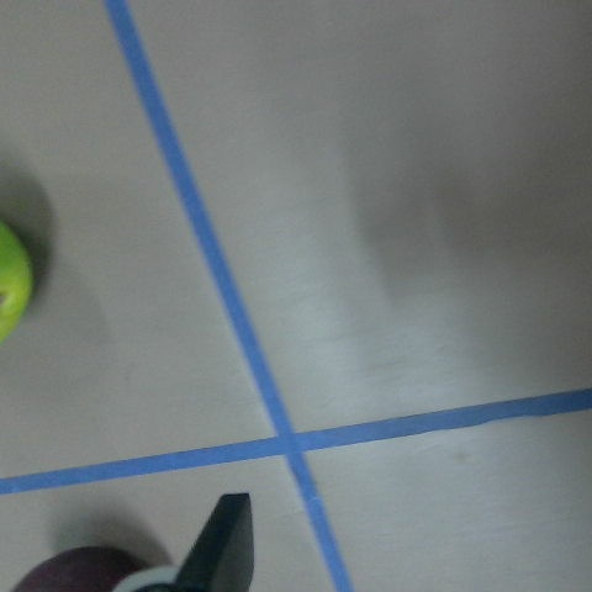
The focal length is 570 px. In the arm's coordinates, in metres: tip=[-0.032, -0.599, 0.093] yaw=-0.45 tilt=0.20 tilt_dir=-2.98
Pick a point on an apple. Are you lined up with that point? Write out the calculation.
Apple: pixel (6, 270)
Spot straight below the gripper: (443, 374)
Error right in the image ≈ -0.197 m
Error up in the image ≈ 0.051 m
Image right, in the arm's axes = (cos(yaw), sin(yaw)) = (cos(-0.45), sin(-0.45)) = (0.900, -0.435)
Image up, in the arm's axes = (-sin(yaw), cos(yaw)) = (0.435, 0.900)
Move = error right × image right + error up × image up = -0.197 × (0.900, -0.435) + 0.051 × (0.435, 0.900) = (-0.155, 0.132) m
New position = tip + move = (-0.032, -0.599) + (-0.155, 0.132) = (-0.187, -0.467) m
Length of the move = √((-0.155)² + 0.132²) = 0.204 m
Lined up (within 0.02 m)? 0.204 ≥ 0.02, so no
